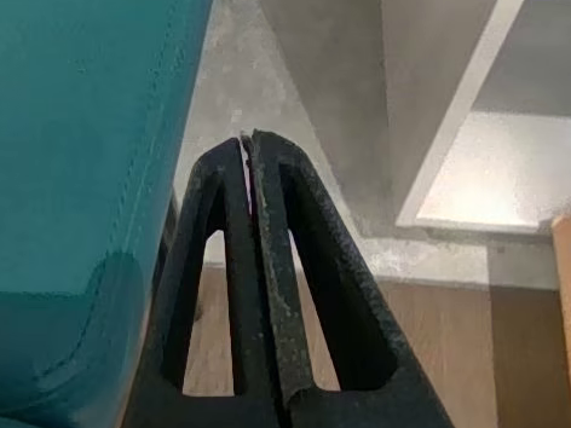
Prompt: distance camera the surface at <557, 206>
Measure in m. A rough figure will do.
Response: Roughly 0.86 meters.

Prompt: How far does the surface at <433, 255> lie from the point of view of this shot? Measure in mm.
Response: Roughly 954 millimeters.

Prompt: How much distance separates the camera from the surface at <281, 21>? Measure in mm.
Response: Roughly 1127 millimeters.

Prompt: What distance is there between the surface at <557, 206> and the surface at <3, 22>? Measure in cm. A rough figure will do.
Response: Roughly 71 centimeters.

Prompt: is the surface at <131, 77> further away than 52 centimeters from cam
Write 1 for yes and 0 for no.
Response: 0

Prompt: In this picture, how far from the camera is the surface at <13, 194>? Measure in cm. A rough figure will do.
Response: Roughly 24 centimeters.

